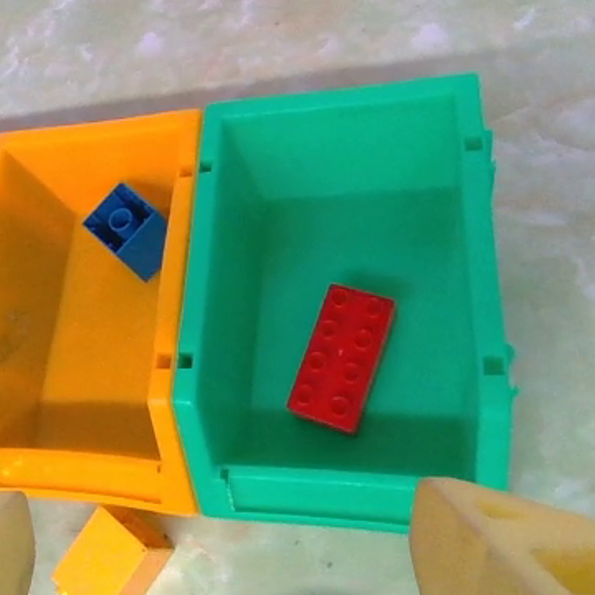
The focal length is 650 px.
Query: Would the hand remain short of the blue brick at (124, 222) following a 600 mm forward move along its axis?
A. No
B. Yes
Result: A
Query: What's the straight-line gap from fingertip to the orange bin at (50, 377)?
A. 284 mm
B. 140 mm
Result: A
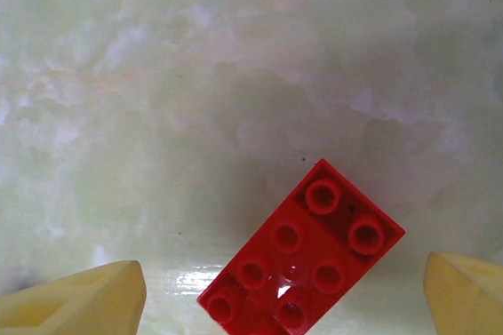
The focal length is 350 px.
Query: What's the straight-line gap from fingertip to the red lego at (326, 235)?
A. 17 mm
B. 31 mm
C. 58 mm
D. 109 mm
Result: A
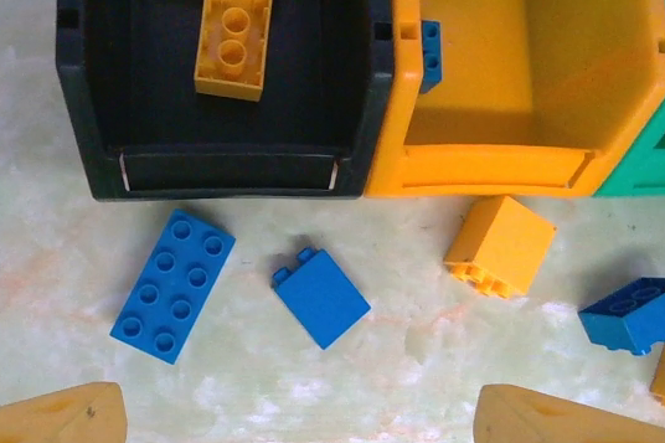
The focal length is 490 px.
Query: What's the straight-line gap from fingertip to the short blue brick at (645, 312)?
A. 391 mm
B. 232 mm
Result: B
